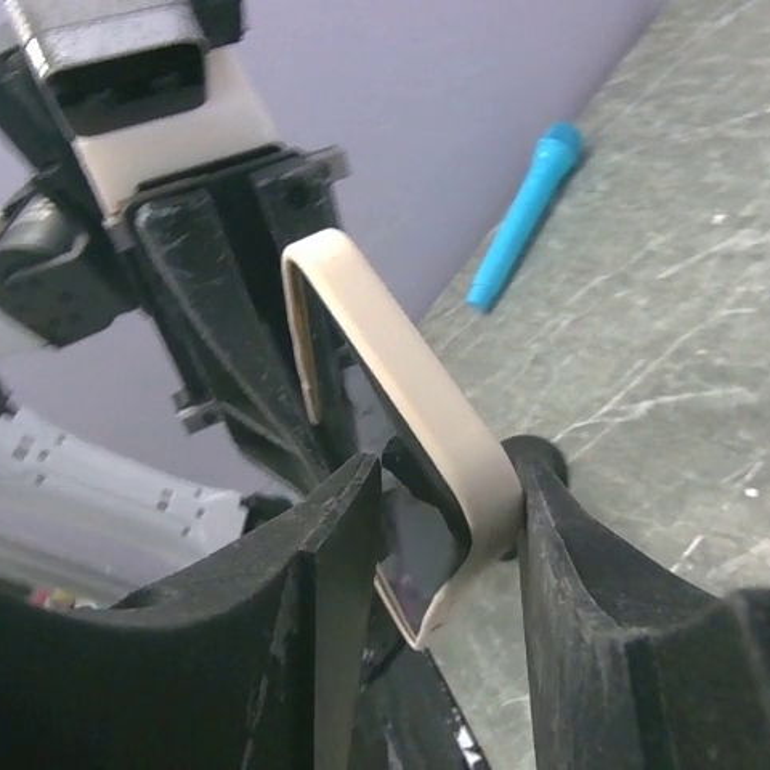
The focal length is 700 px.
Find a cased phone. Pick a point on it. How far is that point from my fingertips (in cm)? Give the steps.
Where the fingertips would meet: pixel (446, 469), depth ≈ 14.9 cm
Cased phone: pixel (453, 490), depth ≈ 11.8 cm
Forward = object depth - fingertip depth = 11.8 - 14.9 = -3.1 cm
Right of the fingertips ≈ 0.2 cm
Down from the fingertips ≈ 0.0 cm
Straight-line distance = √(forward² + right² + down²) = √((-3.1)² + 0.2² + 0.0²) = 3.1 cm
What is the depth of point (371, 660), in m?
0.596
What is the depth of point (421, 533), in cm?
14.2
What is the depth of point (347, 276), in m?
0.131
